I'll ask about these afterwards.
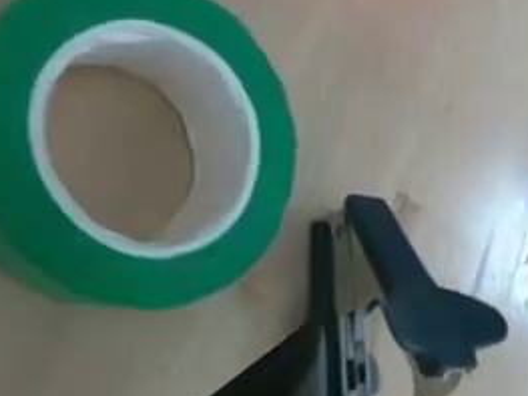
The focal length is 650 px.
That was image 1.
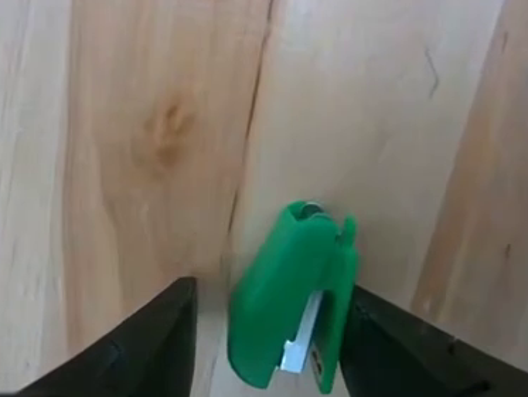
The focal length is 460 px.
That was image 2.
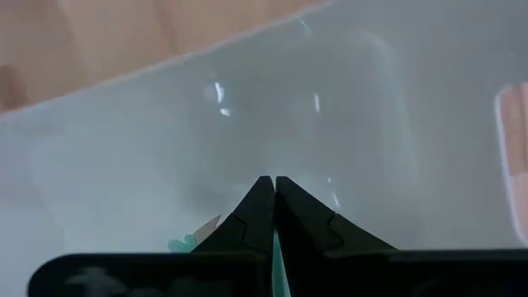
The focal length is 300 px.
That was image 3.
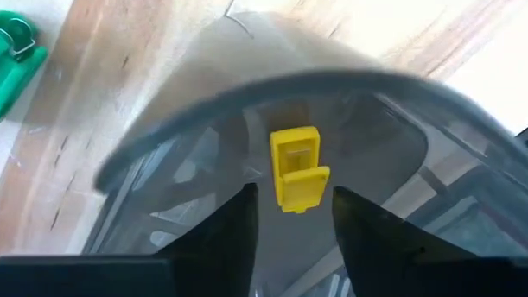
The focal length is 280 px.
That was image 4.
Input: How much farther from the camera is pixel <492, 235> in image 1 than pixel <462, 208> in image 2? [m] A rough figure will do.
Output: 0.10 meters
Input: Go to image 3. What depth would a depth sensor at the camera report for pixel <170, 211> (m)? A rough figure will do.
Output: 0.14 meters
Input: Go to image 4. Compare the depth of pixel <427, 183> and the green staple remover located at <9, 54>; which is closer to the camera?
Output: the green staple remover located at <9, 54>
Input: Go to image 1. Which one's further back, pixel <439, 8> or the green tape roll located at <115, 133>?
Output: pixel <439, 8>
